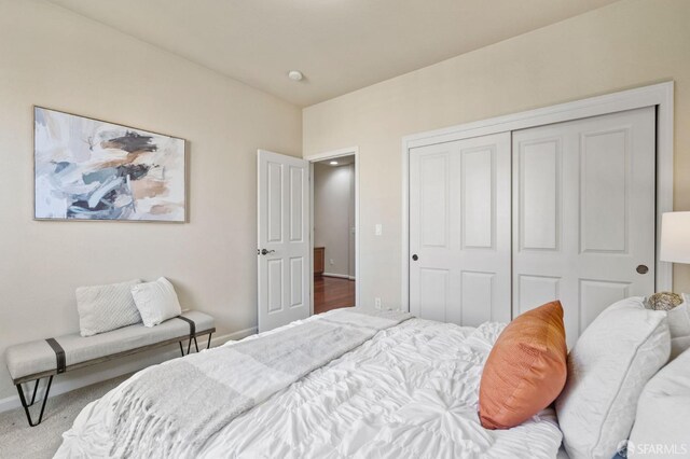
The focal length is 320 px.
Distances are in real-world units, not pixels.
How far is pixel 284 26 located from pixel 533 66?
2024 millimetres

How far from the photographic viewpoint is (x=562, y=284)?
2.48 meters

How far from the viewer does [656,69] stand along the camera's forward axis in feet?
6.98

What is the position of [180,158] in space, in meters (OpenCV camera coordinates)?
(-1.53, -0.66, 2.97)

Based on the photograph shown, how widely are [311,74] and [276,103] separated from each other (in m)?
0.76

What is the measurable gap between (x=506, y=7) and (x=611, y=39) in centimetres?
78

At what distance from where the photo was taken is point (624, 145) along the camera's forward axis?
7.34 ft

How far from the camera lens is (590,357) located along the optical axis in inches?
38.0

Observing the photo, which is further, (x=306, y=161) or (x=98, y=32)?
(x=306, y=161)

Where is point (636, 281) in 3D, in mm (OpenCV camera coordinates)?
(2016, 361, 2197)

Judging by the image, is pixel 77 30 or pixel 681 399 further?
pixel 77 30

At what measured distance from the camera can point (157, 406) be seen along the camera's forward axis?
3.45ft

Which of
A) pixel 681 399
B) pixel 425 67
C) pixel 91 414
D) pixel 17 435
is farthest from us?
pixel 425 67

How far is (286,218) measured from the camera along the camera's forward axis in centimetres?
378

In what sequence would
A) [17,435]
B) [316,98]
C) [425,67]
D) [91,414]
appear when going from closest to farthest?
[91,414]
[17,435]
[425,67]
[316,98]

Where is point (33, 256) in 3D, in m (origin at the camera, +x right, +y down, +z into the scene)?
(-2.16, 0.19, 2.21)

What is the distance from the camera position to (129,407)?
3.60 feet

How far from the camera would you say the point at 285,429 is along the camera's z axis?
0.93 meters

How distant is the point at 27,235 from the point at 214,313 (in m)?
1.58

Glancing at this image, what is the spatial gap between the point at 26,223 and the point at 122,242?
58 centimetres

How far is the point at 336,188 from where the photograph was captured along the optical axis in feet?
24.7

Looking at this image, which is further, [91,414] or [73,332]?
[73,332]

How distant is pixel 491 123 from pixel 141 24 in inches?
116
